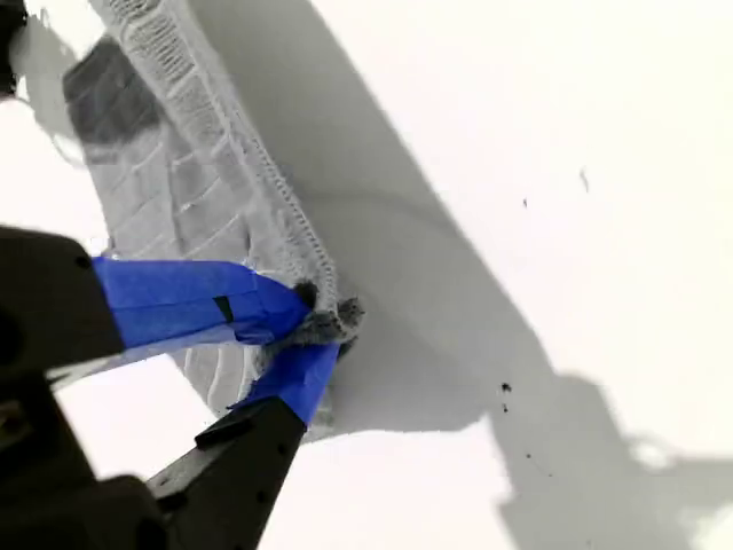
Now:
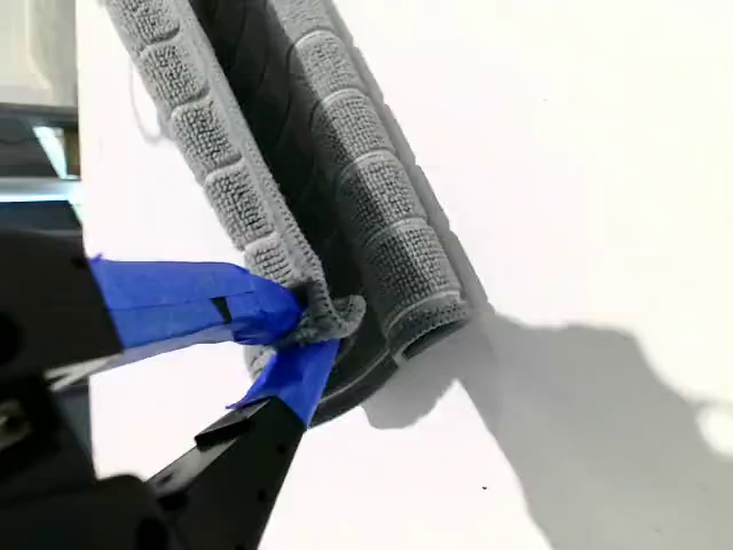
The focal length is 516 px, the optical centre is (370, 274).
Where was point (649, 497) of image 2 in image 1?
out of view
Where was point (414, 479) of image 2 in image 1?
out of view
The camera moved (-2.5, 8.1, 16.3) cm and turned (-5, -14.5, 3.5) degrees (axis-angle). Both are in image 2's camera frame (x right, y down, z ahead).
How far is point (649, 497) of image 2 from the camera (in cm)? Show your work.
Match in image 1: out of view, so can't triangulate
Depth by eye ~ 13.2 cm
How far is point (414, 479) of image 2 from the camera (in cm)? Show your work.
Match in image 1: out of view, so can't triangulate
Depth by eye ~ 19.5 cm
